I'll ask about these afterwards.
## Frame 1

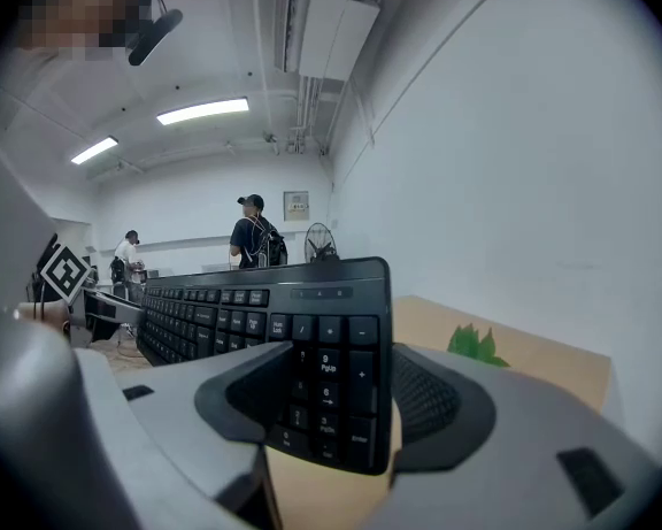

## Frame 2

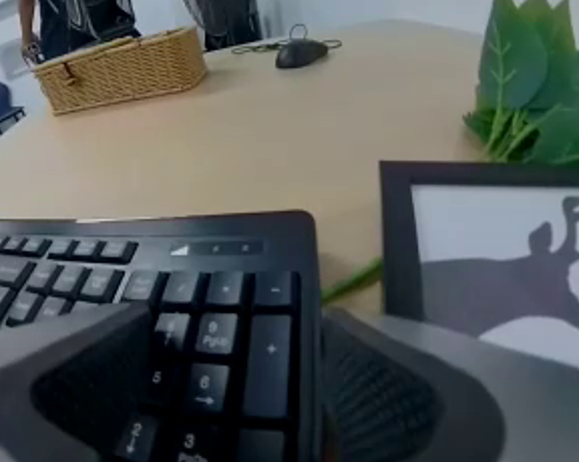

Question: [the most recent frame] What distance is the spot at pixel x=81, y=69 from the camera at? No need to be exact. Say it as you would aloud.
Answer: Thirty-seven centimetres

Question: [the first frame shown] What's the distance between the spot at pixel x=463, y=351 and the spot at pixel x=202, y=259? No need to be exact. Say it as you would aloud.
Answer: Three hundred fifty-four centimetres

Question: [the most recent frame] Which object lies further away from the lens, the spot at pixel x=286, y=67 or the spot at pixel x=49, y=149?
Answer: The spot at pixel x=286, y=67

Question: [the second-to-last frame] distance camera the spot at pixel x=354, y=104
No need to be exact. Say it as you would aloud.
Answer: One hundred fifty-four centimetres

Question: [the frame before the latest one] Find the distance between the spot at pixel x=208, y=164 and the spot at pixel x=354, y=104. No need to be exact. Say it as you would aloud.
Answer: Two hundred sixty-nine centimetres

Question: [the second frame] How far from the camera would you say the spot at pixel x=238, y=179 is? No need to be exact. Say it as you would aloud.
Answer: Twenty-two centimetres

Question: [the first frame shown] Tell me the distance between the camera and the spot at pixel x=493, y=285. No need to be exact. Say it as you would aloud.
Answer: Fifty centimetres

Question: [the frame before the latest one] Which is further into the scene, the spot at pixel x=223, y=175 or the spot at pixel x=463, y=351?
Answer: The spot at pixel x=223, y=175

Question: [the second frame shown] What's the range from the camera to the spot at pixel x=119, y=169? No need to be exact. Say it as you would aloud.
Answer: Twenty-five centimetres

